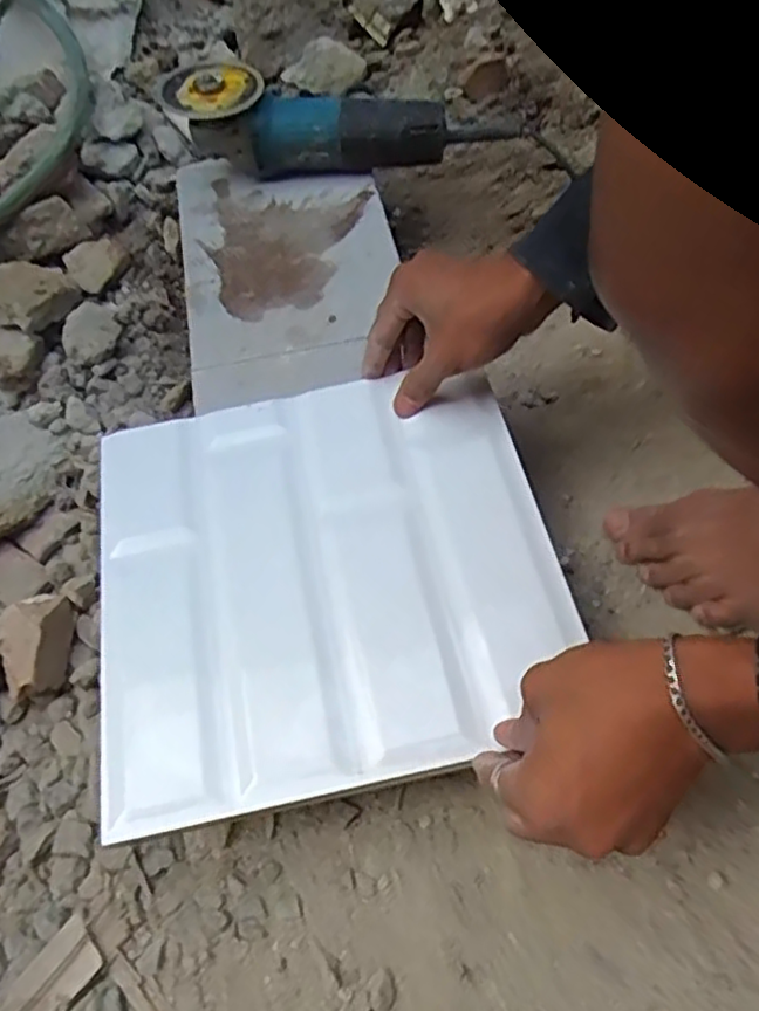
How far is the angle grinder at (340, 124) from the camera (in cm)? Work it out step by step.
Opposite edges: (175, 72), (515, 138)
True span ~ 34.1 cm
Span in pixels = sqrt((515 - 175)**2 + (138 - 72)**2) = 346 px
Focal length ~ 760 px
Depth = focal length * true span / span in pixels = 760 * 34.1 / 346 = 74.9 cm
